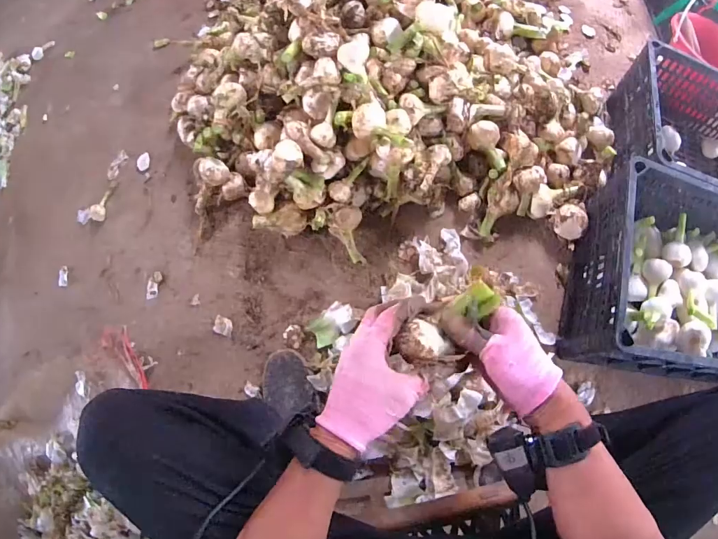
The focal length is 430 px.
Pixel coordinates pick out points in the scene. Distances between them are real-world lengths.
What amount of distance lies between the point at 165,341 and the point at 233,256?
0.705 ft

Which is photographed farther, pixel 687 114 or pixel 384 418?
pixel 687 114

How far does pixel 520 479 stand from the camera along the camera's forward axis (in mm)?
349

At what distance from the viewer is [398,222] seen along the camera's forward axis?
774mm

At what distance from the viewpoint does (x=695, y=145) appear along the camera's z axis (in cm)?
74.7

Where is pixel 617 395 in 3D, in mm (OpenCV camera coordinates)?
(468, 250, 668)

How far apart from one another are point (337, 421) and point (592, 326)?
1.465 ft

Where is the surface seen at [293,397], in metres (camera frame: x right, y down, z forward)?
(-0.112, 0.215, 0.691)

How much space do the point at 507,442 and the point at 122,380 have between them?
0.69m

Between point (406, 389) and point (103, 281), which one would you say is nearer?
point (406, 389)

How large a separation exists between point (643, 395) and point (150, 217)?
3.386ft

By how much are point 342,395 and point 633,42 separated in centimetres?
114.2

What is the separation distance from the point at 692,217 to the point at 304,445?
74.5cm

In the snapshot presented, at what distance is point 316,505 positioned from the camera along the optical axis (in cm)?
32.0

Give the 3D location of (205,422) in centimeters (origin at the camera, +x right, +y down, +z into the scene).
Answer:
(-14.8, 14.9, 37.5)

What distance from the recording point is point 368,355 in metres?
0.36

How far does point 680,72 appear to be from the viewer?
63.0cm

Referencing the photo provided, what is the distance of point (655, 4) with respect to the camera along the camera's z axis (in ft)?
2.80

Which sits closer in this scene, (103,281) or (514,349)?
(514,349)

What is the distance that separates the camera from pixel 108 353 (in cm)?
72.3

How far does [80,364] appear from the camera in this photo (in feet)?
2.32
